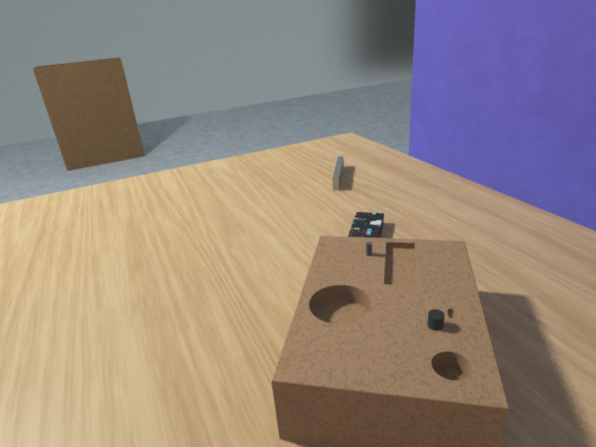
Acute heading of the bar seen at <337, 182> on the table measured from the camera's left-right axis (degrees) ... 81
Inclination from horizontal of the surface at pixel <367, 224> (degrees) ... 0
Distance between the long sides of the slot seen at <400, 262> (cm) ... 3
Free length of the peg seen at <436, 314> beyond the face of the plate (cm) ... 1
